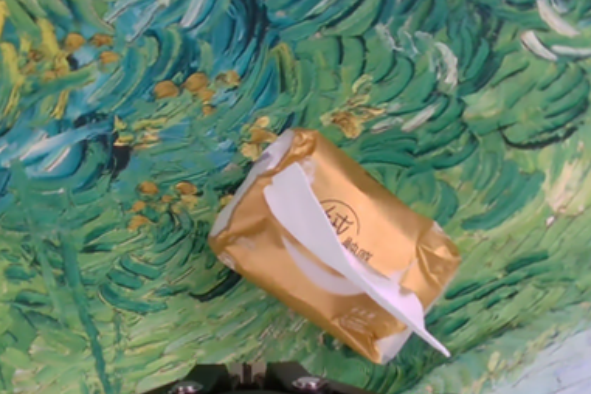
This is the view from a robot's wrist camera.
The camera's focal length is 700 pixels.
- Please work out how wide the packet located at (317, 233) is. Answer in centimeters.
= 8.9
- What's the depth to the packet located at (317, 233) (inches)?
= 14.2
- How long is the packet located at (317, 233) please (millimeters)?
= 128
